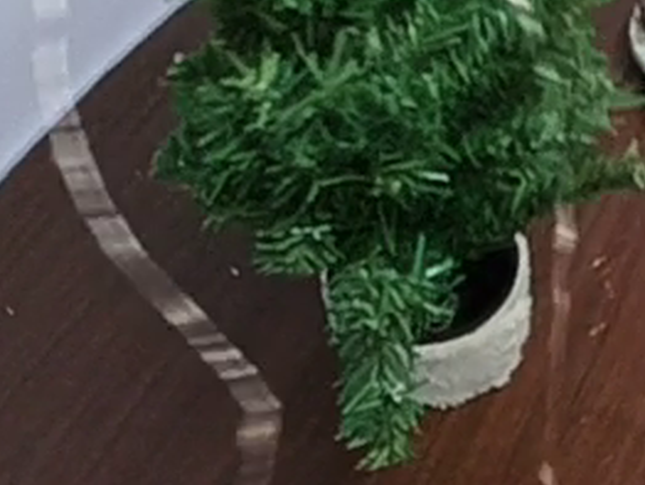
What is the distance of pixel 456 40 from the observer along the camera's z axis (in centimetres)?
26.9

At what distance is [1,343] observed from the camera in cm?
55.8

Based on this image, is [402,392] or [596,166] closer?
[596,166]

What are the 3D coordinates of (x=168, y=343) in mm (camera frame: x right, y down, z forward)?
(-97, 61, 511)

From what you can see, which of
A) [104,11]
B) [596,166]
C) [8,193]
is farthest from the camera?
[104,11]

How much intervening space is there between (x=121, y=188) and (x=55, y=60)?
203 millimetres

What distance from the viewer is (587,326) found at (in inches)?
17.12

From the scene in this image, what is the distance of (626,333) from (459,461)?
0.382ft

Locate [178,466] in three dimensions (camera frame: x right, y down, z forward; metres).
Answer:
(-0.083, 0.122, 0.448)

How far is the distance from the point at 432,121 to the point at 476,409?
21.1 cm

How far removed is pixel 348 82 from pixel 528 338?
24.1cm

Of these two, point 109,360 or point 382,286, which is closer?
point 382,286

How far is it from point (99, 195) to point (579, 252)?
0.365 metres

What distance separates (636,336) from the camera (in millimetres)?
423

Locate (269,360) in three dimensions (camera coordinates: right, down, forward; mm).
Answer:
(-31, 68, 480)

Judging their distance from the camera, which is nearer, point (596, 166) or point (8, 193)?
point (596, 166)

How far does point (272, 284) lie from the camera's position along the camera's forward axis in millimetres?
520

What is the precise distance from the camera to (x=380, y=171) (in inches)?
10.06

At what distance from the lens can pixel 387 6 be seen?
26.0 cm

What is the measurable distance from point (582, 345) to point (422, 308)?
183mm

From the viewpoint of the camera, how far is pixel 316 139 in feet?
0.820

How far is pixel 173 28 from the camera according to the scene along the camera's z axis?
78.0 centimetres

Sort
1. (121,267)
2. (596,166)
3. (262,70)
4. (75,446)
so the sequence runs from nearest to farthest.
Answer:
(262,70), (596,166), (75,446), (121,267)
